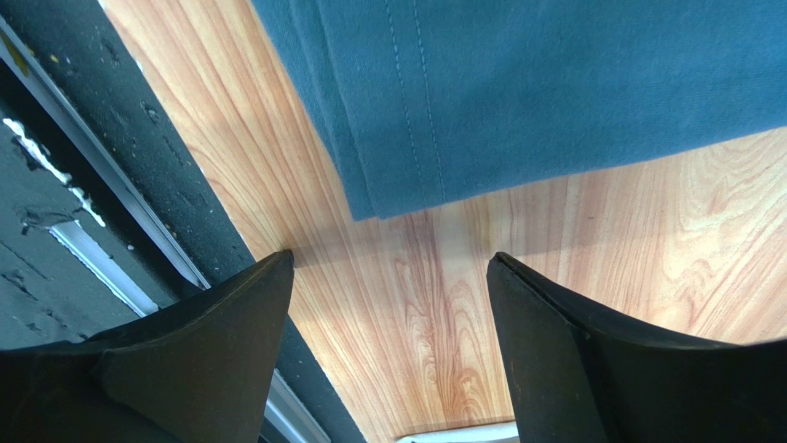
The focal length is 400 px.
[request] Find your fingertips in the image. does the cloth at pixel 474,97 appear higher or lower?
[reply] higher
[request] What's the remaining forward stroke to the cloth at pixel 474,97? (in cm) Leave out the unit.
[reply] 1.4
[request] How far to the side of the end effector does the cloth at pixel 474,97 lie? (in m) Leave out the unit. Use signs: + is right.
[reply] 0.025
